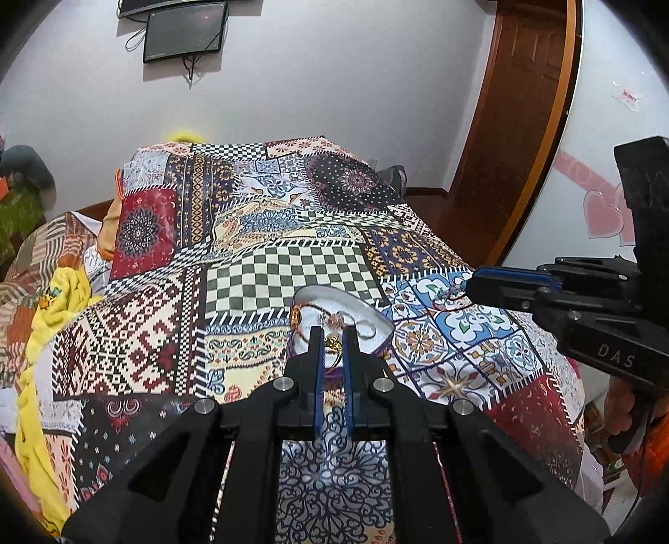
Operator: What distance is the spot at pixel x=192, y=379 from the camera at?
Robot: 18.8 centimeters
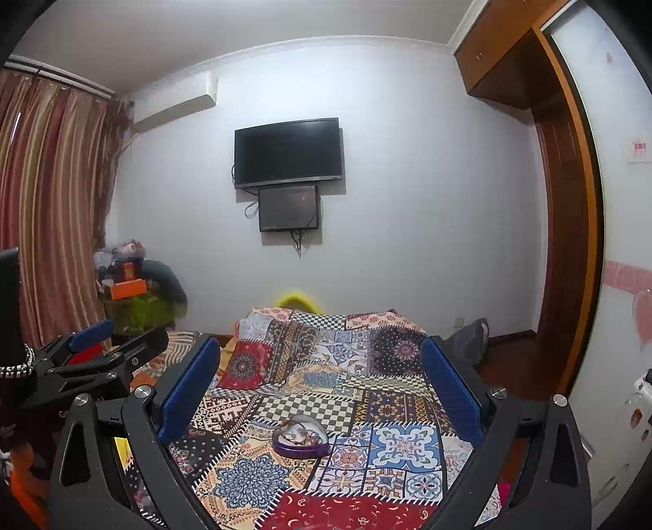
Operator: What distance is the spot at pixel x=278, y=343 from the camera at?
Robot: 87.9 centimeters
